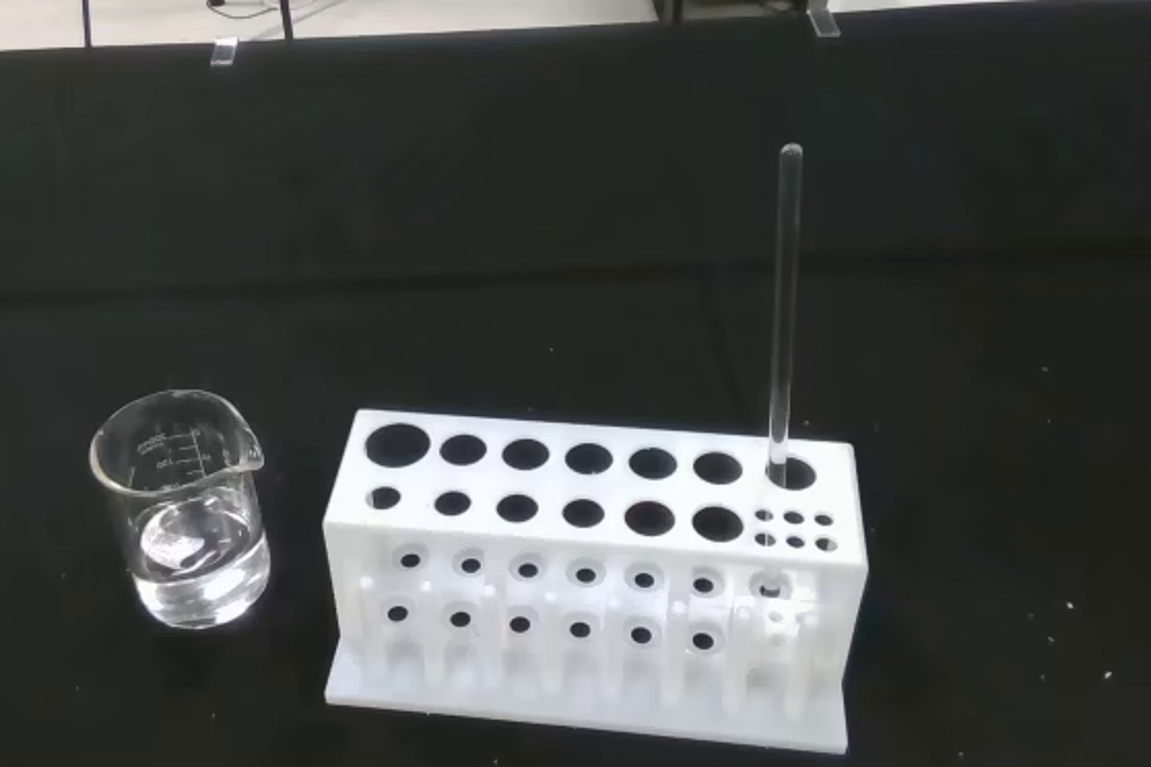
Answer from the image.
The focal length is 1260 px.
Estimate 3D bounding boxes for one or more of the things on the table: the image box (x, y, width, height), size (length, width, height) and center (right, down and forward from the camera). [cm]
- glass beaker: [89, 390, 181, 239]; [6.7, 6.7, 9.8]; [-18.3, 6.1, 59.3] cm

